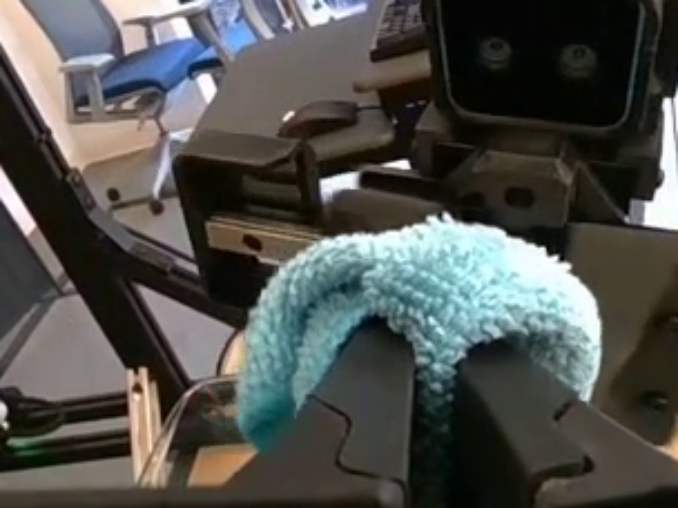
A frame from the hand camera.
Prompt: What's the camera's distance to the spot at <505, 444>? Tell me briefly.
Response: Around 2.7 inches.

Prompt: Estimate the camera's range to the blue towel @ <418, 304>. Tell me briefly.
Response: About 3.6 inches.

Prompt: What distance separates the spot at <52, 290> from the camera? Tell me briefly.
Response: Somewhere near 117.1 inches.

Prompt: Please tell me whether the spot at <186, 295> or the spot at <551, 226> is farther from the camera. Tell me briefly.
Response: The spot at <186, 295>, by depth.

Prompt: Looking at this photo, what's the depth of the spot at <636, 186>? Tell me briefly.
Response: 7.1 inches or so.

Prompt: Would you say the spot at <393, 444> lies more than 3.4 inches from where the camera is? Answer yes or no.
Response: no

